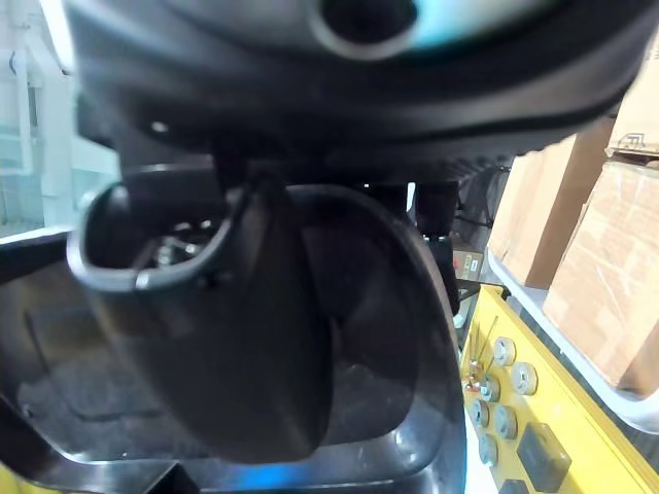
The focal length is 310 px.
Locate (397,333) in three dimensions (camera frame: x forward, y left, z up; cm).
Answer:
(9.3, -1.9, -2.5)

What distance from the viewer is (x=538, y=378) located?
791mm

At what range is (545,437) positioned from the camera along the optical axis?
2.304 ft

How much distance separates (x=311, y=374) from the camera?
0.249 feet

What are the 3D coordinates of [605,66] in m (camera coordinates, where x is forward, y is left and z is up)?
(0.049, -0.044, 0.030)

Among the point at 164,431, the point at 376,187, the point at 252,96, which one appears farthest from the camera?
the point at 164,431

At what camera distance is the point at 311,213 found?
3.10 inches

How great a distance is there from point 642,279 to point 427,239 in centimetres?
30.5

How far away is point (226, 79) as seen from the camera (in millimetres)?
50

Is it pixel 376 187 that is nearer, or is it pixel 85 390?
pixel 376 187

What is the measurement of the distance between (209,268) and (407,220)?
0.173ft

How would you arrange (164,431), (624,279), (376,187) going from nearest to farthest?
(376,187) → (164,431) → (624,279)

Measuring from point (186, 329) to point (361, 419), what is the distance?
0.085 metres

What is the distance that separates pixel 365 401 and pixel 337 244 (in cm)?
6.1

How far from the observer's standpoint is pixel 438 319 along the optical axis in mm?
86

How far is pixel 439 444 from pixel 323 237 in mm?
77

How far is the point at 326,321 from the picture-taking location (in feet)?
0.294

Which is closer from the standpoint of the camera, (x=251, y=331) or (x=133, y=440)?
(x=251, y=331)

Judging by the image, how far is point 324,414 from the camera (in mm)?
89

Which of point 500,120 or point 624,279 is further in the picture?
point 624,279

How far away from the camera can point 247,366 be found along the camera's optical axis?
0.056 metres

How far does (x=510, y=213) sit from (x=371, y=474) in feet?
1.584

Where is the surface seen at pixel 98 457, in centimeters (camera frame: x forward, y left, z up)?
(14.5, 11.3, -9.8)
